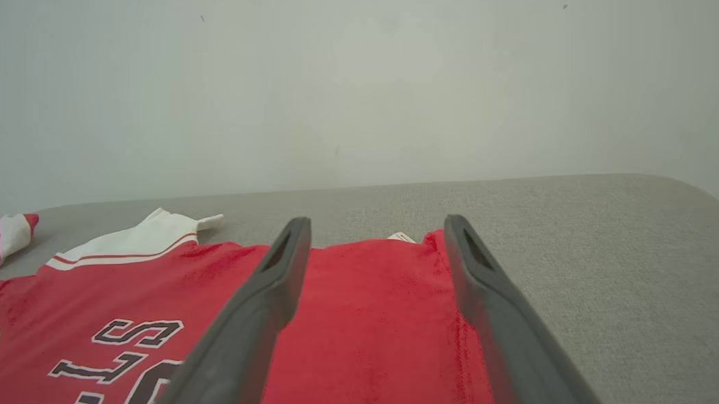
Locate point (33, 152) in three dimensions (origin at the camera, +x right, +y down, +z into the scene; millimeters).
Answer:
(-709, -107, 767)

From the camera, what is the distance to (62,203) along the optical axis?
2.670 feet

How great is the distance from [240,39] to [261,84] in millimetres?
75

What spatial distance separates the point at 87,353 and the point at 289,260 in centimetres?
26.0

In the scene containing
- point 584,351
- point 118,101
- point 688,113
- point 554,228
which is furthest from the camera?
point 118,101

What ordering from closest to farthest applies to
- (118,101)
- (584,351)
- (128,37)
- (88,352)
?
(584,351) < (88,352) < (128,37) < (118,101)

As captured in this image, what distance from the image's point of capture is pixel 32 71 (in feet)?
2.234

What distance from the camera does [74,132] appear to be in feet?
2.372

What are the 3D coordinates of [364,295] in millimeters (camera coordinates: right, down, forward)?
(5, 70, 251)

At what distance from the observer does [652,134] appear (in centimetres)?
51.5

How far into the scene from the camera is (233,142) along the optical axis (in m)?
0.667

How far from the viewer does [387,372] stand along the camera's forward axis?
0.640 ft

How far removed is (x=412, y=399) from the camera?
0.585 feet

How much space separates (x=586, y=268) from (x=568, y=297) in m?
0.041

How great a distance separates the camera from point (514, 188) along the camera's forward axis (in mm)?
397

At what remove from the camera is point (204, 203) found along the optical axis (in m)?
0.475

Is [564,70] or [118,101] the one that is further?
[118,101]

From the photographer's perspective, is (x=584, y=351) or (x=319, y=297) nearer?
(x=584, y=351)

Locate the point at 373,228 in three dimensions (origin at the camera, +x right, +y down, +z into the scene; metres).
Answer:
(0.015, 0.028, 0.347)

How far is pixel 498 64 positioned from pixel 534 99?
0.083 metres

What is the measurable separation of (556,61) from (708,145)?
0.309 meters

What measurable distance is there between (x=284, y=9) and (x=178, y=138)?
323mm

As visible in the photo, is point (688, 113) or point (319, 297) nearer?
point (319, 297)
